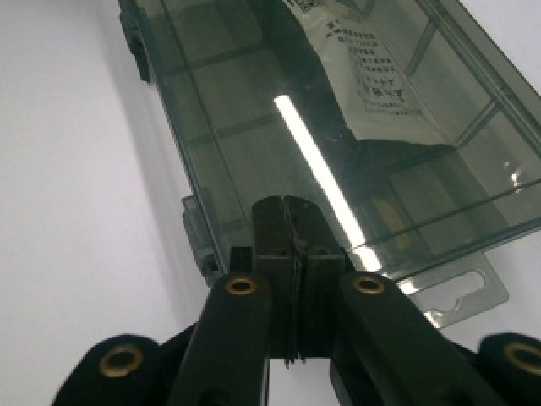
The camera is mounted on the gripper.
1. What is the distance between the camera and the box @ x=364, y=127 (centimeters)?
15.0
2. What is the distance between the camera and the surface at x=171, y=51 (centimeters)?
20.6
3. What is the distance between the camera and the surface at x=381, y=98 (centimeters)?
17.3
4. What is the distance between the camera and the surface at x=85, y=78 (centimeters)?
19.7
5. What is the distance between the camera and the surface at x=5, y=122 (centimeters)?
18.3
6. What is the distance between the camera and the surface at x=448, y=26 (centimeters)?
16.7
